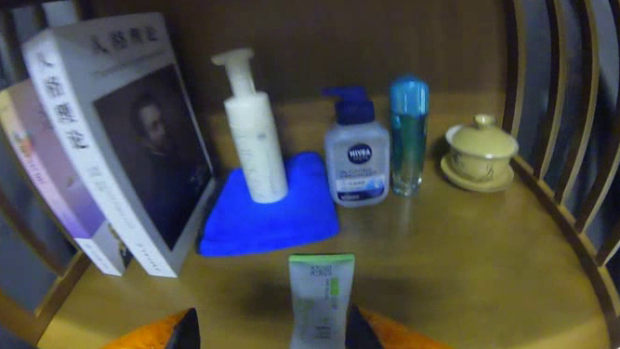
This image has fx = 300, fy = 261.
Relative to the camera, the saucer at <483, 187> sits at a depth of 30cm.
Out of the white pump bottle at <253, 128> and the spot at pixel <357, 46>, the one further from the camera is the spot at pixel <357, 46>.
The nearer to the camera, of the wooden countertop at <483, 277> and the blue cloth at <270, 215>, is the wooden countertop.
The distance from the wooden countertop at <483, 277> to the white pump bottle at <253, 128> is 26cm.
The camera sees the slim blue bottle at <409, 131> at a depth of 28cm.
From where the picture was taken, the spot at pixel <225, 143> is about 40cm away.
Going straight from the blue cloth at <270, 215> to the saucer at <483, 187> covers 23cm.
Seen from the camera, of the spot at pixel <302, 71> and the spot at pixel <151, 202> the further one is the spot at pixel <302, 71>.
